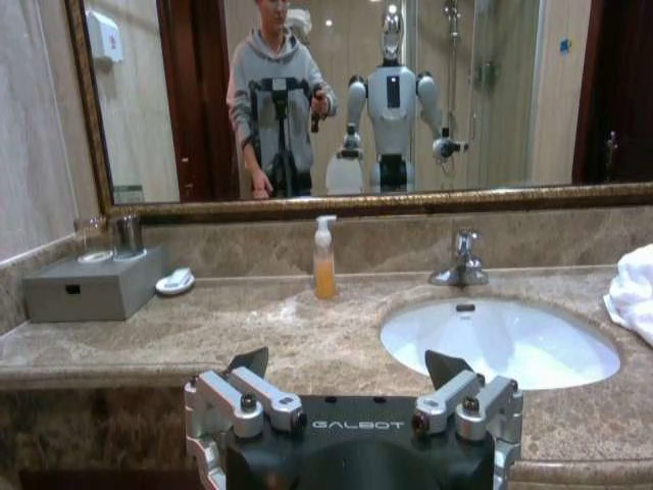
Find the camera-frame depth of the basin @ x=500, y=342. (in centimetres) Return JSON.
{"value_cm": 66.3}
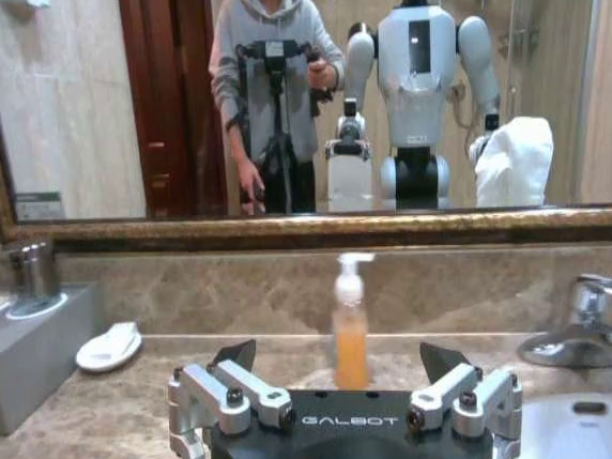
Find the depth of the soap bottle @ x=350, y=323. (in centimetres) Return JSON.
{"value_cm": 41.5}
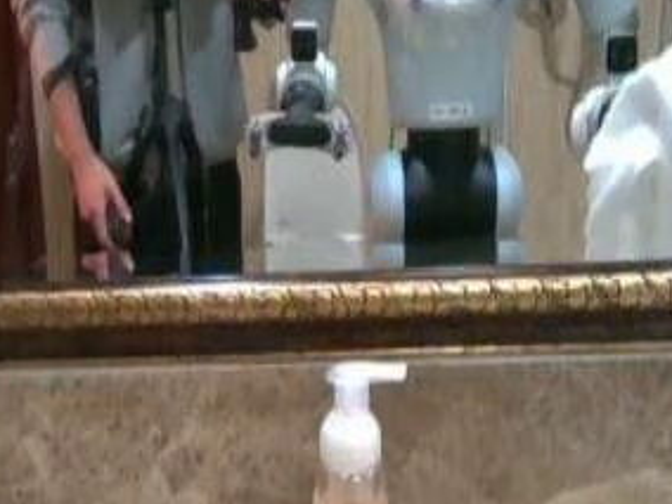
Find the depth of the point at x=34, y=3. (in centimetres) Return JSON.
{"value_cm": 113.9}
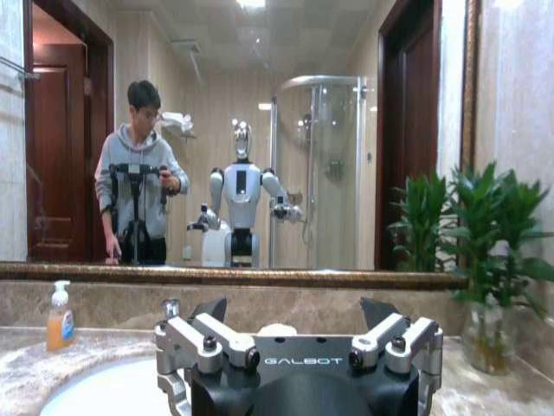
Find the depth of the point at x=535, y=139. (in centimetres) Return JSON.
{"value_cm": 64.7}
